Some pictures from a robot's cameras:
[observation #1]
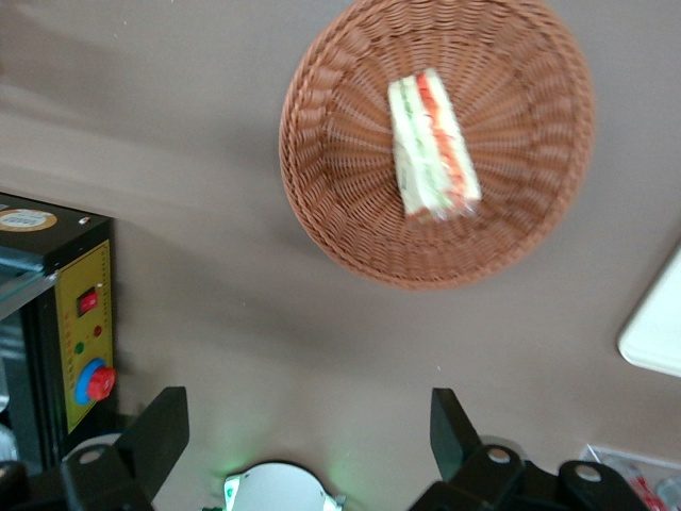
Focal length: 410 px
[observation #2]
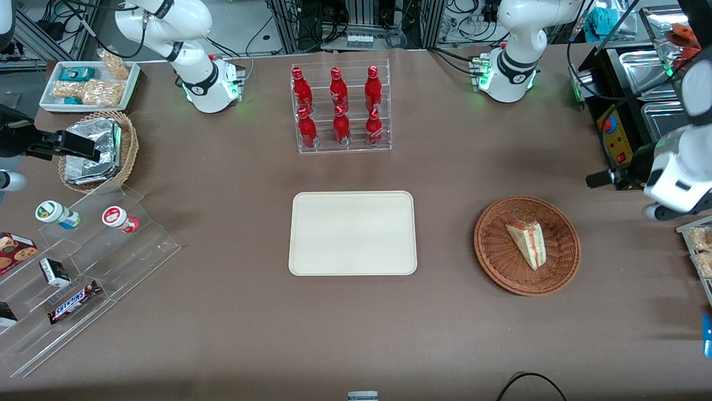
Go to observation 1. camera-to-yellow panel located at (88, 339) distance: 493 millimeters
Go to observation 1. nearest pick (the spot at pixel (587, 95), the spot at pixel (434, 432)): The spot at pixel (434, 432)
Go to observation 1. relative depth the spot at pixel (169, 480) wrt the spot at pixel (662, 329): 185 millimeters
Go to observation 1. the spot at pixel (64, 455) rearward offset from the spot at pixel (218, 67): 95 millimeters
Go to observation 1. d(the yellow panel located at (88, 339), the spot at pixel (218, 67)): 349 millimeters
